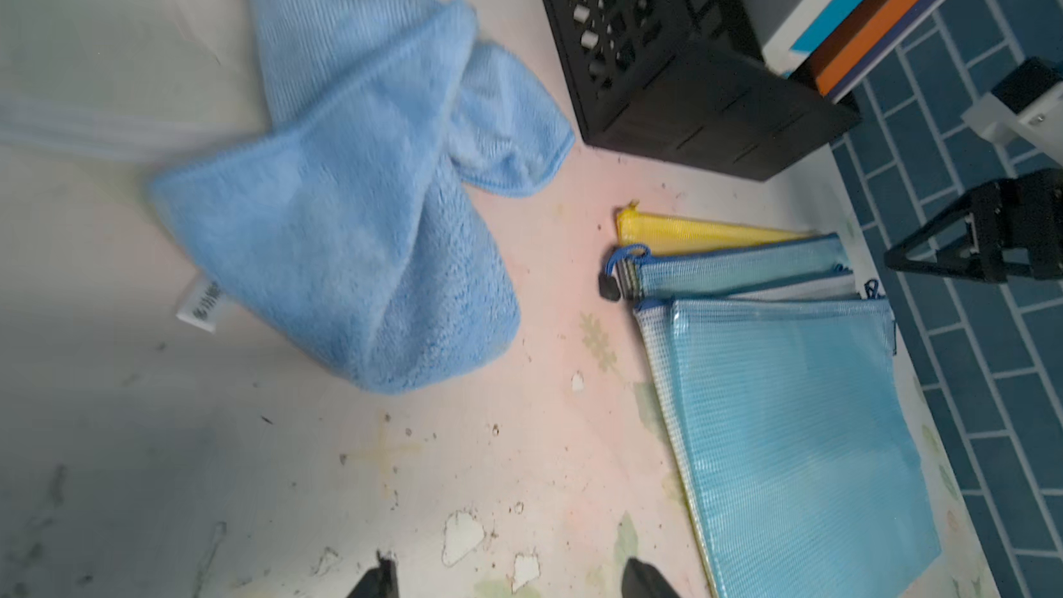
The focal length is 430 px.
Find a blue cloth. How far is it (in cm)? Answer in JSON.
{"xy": [328, 218], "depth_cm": 16.8}
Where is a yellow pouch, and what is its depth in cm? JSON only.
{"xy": [673, 234], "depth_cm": 31.5}
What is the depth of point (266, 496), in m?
0.15
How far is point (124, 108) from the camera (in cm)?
16.0
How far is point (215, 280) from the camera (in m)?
0.15
